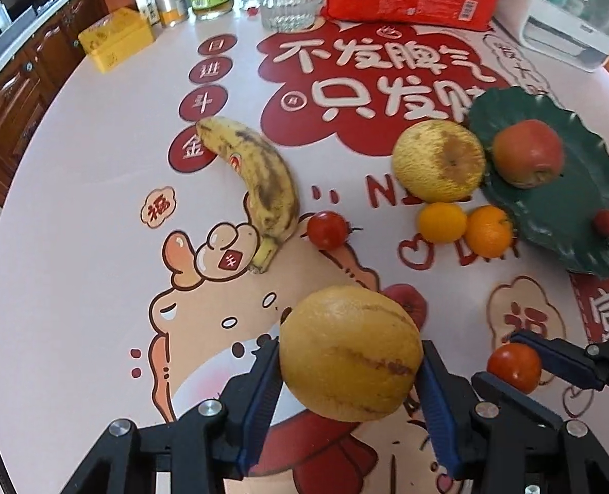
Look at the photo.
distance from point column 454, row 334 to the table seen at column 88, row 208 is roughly 34 cm
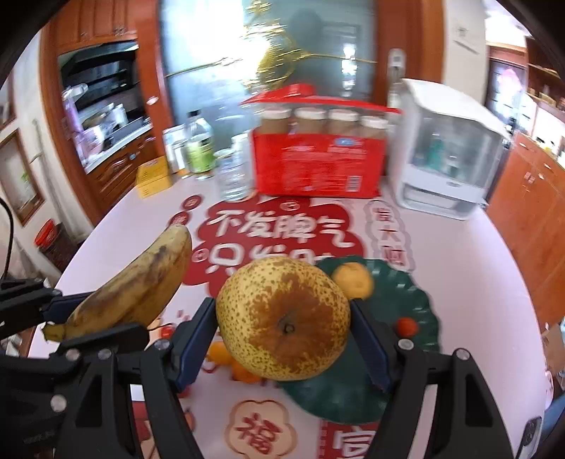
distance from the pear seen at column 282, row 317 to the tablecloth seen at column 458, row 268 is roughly 42 cm
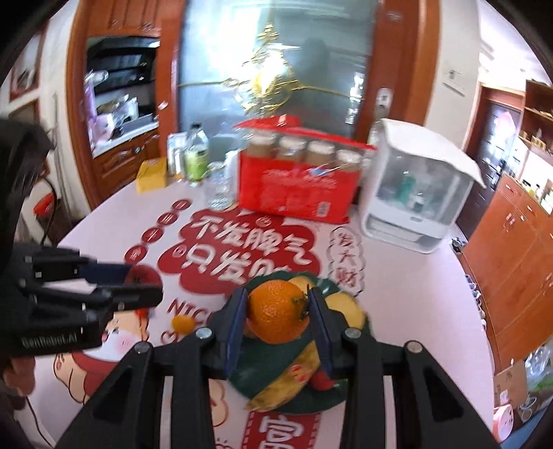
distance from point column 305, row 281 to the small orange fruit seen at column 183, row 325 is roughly 20 cm
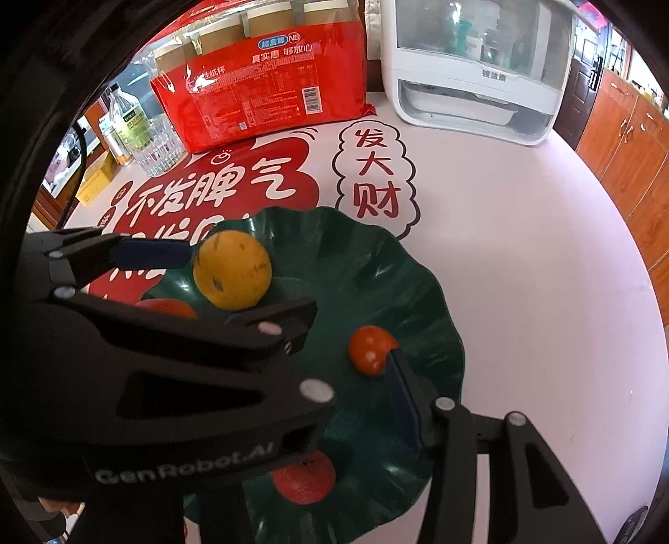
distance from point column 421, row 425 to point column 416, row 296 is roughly 9 cm
